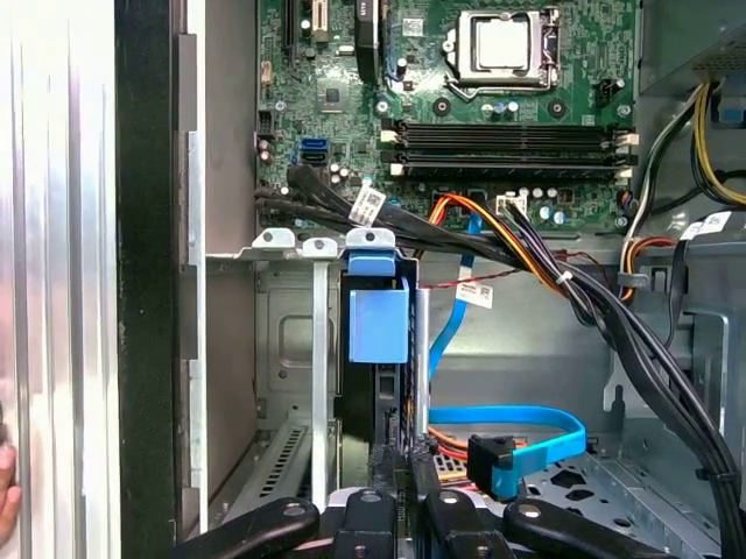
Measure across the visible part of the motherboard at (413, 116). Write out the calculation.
True size ~ 24.0 cm
Edge pixels: (258, 116), (632, 116)
Size in the image = 632 - 258 = 374 px
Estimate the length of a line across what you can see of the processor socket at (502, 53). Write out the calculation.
True size ~ 7.2 cm
Edge pixels: (445, 55), (557, 52)
Size in the image = sqrt((557 - 445)**2 + (55 - 52)**2) = 112 px
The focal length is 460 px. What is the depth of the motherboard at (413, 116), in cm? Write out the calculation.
Distance from the camera = focal length * true size / size in the image = 460 * 24.0 / 374 = 29.5 cm
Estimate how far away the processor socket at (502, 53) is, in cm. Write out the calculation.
Distance from the camera = focal length * true size / size in the image = 460 * 7.2 / 112 = 29.6 cm
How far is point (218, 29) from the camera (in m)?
0.23
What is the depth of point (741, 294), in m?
0.21
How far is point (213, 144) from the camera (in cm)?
23.2
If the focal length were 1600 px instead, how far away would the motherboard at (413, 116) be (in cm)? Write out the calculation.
Distance from the camera = focal length * true size / size in the image = 1600 * 24.0 / 374 = 102.7 cm
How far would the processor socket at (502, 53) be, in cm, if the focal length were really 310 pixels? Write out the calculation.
Distance from the camera = focal length * true size / size in the image = 310 * 7.2 / 112 = 19.9 cm
